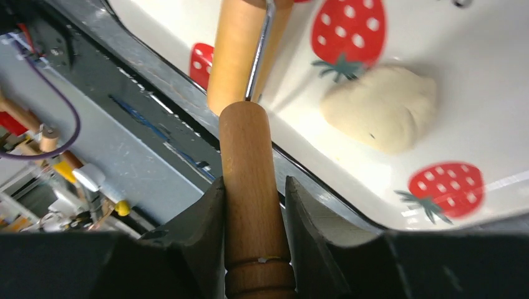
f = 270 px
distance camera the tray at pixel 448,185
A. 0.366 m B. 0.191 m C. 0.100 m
B. 0.191 m
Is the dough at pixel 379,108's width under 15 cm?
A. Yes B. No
A. Yes
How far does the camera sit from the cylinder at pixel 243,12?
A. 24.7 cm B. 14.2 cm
B. 14.2 cm
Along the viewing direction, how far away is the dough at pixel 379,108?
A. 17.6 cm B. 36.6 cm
A. 17.6 cm
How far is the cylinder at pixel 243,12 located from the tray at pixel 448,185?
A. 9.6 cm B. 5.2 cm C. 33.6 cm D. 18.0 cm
D. 18.0 cm
